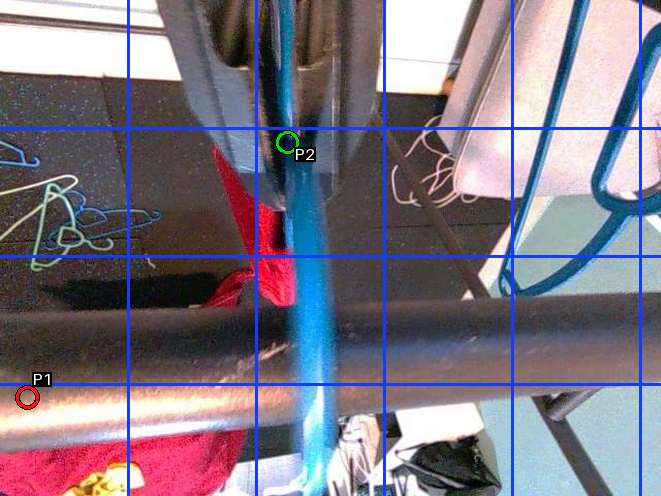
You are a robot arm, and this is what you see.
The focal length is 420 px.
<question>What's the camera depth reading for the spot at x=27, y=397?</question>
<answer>7.7 centimeters</answer>
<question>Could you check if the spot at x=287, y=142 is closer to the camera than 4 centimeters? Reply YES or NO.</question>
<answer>NO</answer>
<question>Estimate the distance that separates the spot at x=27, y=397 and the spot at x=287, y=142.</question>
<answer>6.8 centimeters</answer>
